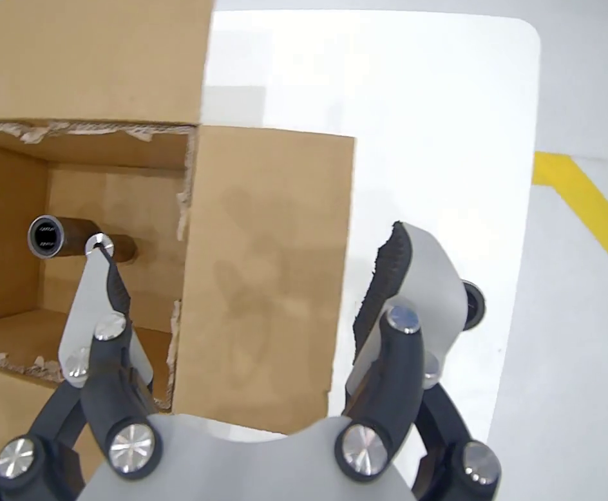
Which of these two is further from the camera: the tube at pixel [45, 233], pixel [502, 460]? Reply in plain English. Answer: Of the tube at pixel [45, 233] and pixel [502, 460], the one with the larger depth is pixel [502, 460].
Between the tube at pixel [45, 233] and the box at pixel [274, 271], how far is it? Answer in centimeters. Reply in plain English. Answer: Measured point to point, the box at pixel [274, 271] and the tube at pixel [45, 233] are 31.6 centimeters apart.
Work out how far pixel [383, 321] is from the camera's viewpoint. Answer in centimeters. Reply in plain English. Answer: The camera sees pixel [383, 321] at a depth of 8.6 centimeters.
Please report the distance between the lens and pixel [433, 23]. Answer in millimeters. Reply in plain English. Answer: Pixel [433, 23] sits 363 millimeters from the camera.
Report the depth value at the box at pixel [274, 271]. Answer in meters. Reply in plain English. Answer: The box at pixel [274, 271] is at a depth of 0.228 meters.
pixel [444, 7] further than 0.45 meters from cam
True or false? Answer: True
